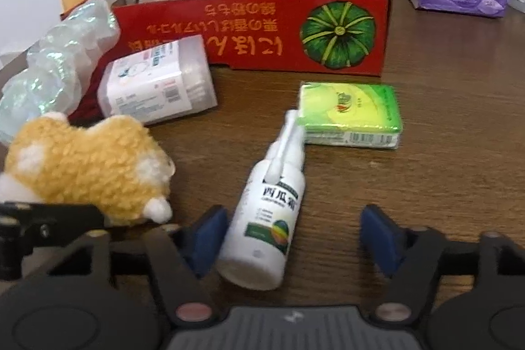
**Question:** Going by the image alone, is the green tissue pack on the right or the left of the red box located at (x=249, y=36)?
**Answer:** right

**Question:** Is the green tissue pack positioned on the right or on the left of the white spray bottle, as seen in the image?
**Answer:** right

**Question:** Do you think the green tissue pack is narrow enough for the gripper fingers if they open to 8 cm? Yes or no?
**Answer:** Yes.

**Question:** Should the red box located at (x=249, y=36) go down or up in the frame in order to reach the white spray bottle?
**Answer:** down

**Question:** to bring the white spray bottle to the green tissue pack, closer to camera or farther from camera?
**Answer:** farther

